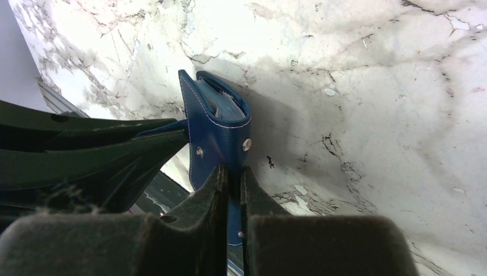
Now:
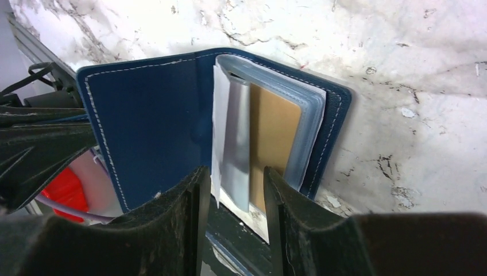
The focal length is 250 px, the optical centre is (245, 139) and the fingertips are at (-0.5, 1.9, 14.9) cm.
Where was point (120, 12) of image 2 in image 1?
[113, 57]
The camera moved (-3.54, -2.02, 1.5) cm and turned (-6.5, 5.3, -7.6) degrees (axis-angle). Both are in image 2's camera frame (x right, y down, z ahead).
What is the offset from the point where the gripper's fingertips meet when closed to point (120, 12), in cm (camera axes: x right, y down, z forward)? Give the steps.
Same point in image 1: (113, 57)
Lens distortion: small
Corrected for the turn = (113, 57) rotated by (6.5, -5.3, 7.6) degrees = (90, -2)
Shift in x = 90 − 120 = -30 px
Pixels from centre = 90 − 245 = -155 px
Depth = (focal length × move right − pixels from centre × move ahead) ÷ shift = (250 × (-3.54) − (-155) × 1.5) ÷ (-30) = (-885 − (-232.5)) ÷ (-30) = -652.5 ÷ (-30) = 21.8 cm
Right of the camera ≈ -11.0 cm
Down from the camera ≈ -11.2 cm
From the fingertips = (right, down, depth) − fingertips = (-11.0, -11.2, 21.8) − (-0.5, 1.9, 14.9) = (-10.5, -13.1, 6.9) cm
If I closed now, would that point be between the fingertips? no
